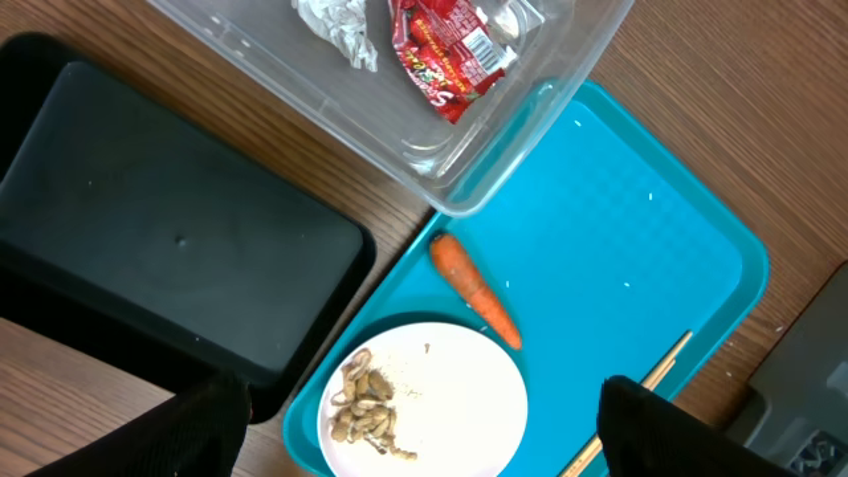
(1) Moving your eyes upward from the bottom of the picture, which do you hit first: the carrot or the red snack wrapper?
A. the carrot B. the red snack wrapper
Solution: A. the carrot
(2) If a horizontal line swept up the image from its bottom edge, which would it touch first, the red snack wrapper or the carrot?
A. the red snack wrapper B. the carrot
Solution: B. the carrot
